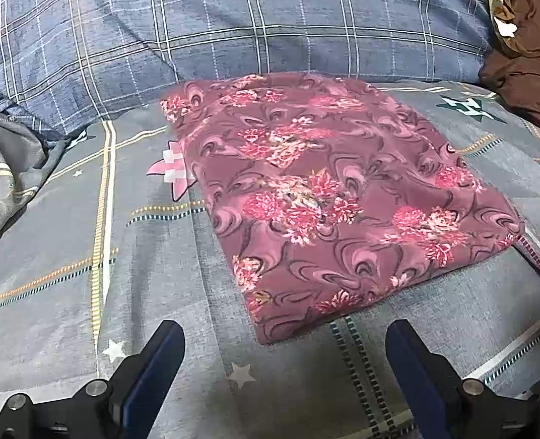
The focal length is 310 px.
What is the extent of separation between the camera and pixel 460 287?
16.3 cm

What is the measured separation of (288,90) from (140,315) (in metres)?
0.24

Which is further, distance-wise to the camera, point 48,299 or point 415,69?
point 415,69

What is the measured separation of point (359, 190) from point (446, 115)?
0.25m

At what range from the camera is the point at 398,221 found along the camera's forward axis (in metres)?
0.19

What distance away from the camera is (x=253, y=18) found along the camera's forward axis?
0.41m

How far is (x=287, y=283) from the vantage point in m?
0.16

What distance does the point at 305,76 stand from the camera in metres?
0.32

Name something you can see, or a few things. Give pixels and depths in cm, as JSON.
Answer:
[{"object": "blue plaid pillow", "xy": [220, 12], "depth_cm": 39.7}, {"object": "grey sheet", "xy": [49, 264], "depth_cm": 22.3}]

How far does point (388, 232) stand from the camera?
0.592 feet

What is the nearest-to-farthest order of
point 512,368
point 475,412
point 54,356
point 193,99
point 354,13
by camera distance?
point 475,412, point 512,368, point 54,356, point 193,99, point 354,13

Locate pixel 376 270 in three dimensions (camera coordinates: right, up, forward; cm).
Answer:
(5.8, -2.8, 16.1)

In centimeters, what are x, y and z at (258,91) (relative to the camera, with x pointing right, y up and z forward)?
(-1.3, 12.7, 28.9)

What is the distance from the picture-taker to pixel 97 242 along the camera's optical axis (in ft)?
0.76

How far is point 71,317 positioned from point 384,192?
0.785 feet

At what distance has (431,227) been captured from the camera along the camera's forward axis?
0.599 feet

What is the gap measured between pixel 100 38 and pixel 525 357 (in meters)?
0.61

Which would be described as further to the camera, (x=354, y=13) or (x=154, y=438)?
(x=354, y=13)
